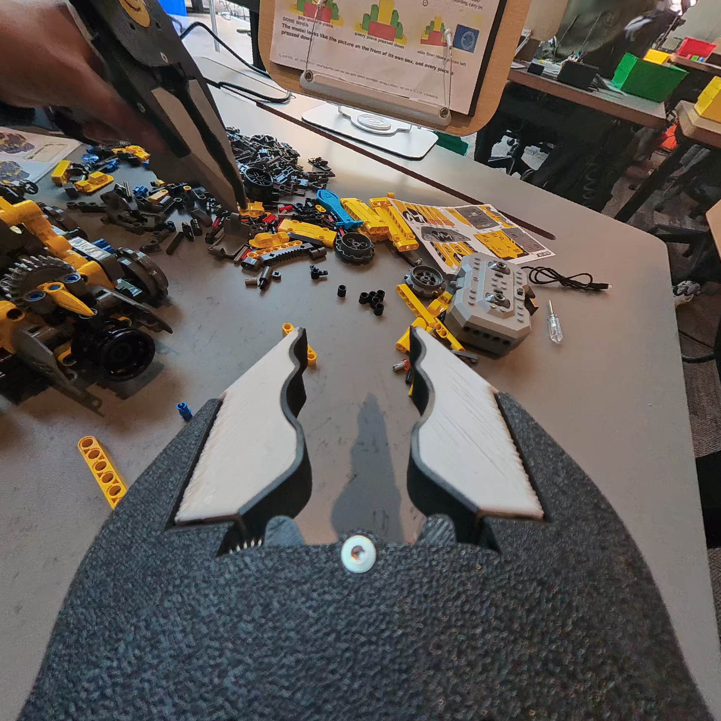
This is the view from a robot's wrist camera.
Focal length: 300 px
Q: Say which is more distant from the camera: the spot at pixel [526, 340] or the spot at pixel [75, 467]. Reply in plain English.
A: The spot at pixel [526, 340] is deeper.
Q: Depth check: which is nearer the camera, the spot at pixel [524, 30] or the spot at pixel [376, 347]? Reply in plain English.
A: The spot at pixel [376, 347] is the nearer one.
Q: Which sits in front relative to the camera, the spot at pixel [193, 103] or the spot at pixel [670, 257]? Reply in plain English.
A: Should be the spot at pixel [193, 103].
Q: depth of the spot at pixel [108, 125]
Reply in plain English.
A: It's 23.5cm away.
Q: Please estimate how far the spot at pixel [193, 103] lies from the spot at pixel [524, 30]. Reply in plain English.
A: Estimated: 168.5cm.
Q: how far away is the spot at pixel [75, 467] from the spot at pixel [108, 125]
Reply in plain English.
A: Close to 25.5cm.
